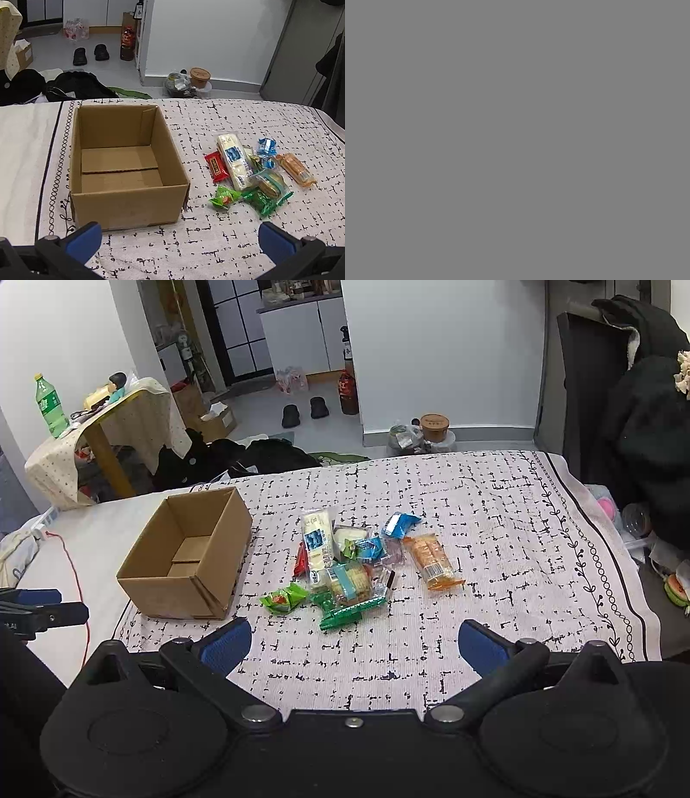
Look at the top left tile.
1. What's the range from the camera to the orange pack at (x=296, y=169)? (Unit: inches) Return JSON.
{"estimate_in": 18.6}
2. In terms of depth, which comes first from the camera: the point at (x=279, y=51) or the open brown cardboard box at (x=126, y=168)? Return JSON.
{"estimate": "open brown cardboard box at (x=126, y=168)"}
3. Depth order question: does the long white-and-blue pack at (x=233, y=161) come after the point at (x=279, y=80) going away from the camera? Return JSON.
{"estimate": false}
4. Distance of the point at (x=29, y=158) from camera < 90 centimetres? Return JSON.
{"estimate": true}
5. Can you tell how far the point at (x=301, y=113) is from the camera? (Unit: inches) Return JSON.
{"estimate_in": 27.6}
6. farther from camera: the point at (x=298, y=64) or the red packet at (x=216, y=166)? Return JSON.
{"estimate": "point at (x=298, y=64)"}
